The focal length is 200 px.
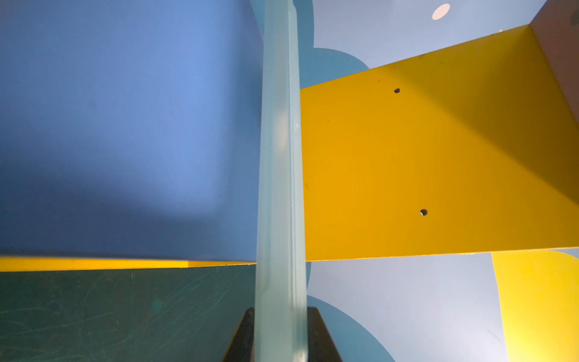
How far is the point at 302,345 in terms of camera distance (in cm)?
7.5

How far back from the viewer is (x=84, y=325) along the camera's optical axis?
0.157 m

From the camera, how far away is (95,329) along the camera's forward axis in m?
0.164

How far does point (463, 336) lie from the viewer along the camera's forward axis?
17.72 inches

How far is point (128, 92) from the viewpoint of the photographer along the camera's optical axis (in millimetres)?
60

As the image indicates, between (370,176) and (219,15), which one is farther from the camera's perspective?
(370,176)

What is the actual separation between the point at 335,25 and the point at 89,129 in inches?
16.38

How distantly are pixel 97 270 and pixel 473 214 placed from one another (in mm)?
323

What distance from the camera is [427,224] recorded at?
0.604 feet

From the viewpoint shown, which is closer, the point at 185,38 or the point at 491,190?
the point at 185,38

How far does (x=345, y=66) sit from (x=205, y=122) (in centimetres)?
45.0

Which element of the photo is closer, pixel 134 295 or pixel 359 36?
pixel 134 295

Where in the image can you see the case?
[280, 188]

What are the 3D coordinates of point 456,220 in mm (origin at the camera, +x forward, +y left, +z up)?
(178, -150, -19)

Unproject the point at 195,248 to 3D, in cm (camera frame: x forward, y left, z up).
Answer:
(8.3, 3.7, -2.0)

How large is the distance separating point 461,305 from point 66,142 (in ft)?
2.141

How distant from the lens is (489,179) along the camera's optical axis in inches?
6.95

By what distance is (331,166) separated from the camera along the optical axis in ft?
0.731
